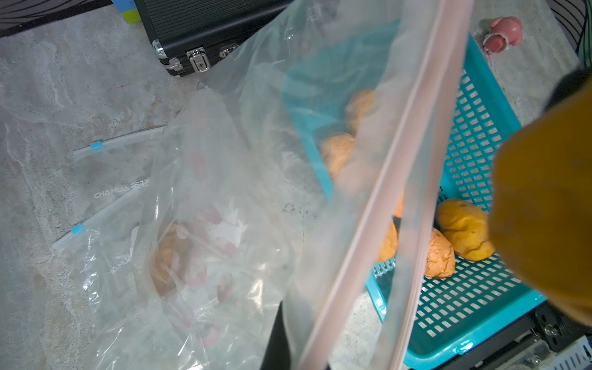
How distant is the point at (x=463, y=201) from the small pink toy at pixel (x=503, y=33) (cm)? about 31 cm
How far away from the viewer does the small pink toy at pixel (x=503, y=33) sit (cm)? about 37 cm
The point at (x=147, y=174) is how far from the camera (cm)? about 33 cm
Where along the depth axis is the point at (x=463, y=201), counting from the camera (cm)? about 31 cm
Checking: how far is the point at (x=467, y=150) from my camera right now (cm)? about 32 cm
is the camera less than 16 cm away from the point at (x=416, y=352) nope
